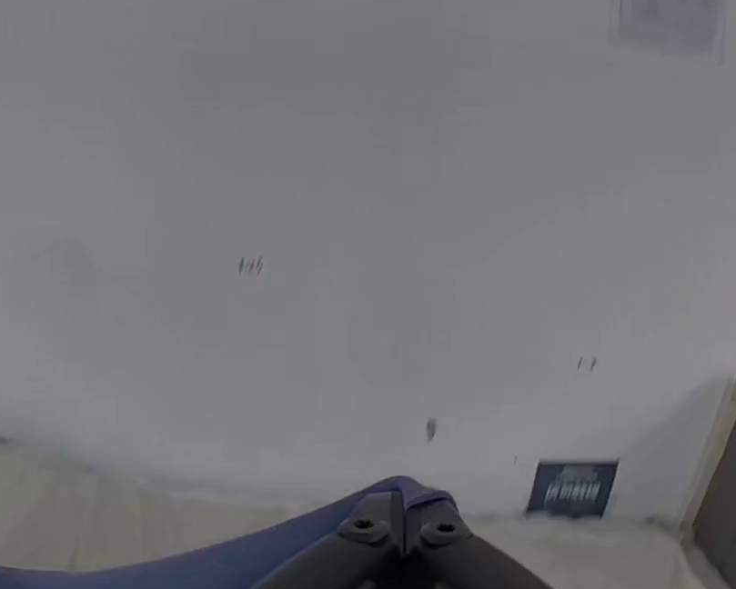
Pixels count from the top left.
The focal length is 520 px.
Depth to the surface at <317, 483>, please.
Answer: Approximately 38.2 in.
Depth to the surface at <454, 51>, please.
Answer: Approximately 28.4 in.
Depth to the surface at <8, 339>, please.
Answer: Approximately 36.9 in.
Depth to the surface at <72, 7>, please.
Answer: Approximately 28.6 in.
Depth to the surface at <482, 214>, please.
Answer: Approximately 31.4 in.
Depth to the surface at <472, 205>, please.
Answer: Approximately 31.3 in.
